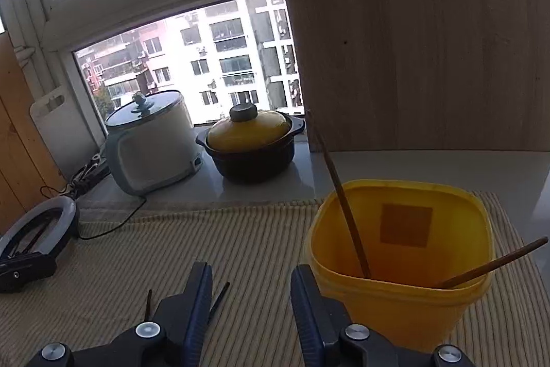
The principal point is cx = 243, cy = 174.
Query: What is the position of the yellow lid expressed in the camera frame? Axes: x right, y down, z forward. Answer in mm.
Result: 3, -100, 530
